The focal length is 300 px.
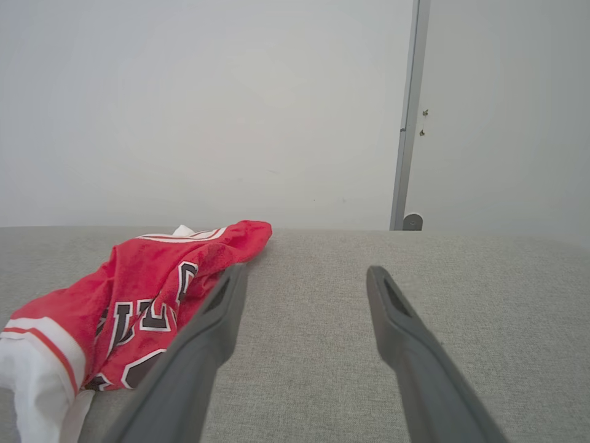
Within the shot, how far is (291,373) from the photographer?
23.6 cm

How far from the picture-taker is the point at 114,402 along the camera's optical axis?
0.741ft

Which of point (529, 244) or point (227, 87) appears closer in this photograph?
point (529, 244)

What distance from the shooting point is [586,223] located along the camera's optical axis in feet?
2.19

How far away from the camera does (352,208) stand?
652 millimetres

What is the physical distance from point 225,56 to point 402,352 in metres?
0.59

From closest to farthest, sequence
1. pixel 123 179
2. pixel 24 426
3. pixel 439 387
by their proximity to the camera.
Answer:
pixel 439 387, pixel 24 426, pixel 123 179

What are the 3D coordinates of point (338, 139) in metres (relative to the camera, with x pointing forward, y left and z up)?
(0.589, -0.085, 0.159)

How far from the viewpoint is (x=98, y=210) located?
716 mm

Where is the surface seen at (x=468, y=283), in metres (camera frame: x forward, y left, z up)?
(0.315, -0.182, -0.066)

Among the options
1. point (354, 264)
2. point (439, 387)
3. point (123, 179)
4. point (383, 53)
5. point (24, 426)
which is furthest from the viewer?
point (123, 179)

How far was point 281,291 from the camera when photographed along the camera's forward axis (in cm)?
31.7

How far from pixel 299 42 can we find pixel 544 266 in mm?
492

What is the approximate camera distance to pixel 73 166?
670mm

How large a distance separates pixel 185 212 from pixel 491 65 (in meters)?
0.69

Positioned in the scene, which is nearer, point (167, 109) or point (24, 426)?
point (24, 426)

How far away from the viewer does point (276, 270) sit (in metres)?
0.35

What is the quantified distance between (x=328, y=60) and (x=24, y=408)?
57.4 cm

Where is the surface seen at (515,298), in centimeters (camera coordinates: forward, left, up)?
(29.2, -21.7, -7.6)

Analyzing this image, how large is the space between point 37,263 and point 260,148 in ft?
1.31

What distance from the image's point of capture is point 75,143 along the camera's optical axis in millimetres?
646

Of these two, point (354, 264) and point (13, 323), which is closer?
point (13, 323)

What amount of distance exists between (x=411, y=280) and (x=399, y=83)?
0.38 m
